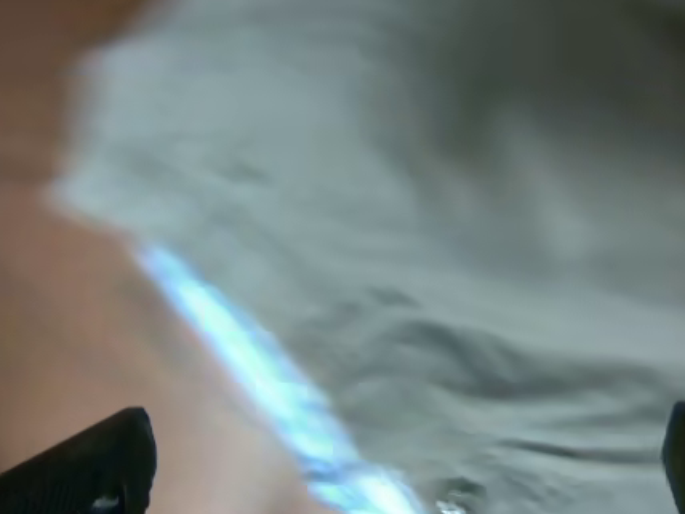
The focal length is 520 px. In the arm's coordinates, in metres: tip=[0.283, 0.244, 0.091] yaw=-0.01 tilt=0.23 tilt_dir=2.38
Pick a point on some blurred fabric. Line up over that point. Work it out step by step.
Blurred fabric: at (538, 261)
Going straight down, the gripper lands at: (452, 280)
Gap right in the picture: about 0.030 m
Gap up in the picture: about 0.008 m
Picture right, in the arm's axes = (cos(yaw), sin(yaw)) = (cos(-0.01), sin(-0.01)) = (1.000, -0.010)
Picture up, in the arm's axes = (-sin(yaw), cos(yaw)) = (0.010, 1.000)
Move = gap right * picture right + gap up * picture up = 0.030 * (1.000, -0.010) + 0.008 * (0.010, 1.000) = (0.030, 0.008) m
Target = tip + move = (0.283, 0.244) + (0.030, 0.008) = (0.313, 0.252) m
Length of the move = sqrt(0.030^2 + 0.008^2) = 0.031 m
Lined up already (within 0.02 m)? 0.031 >= 0.02, so no
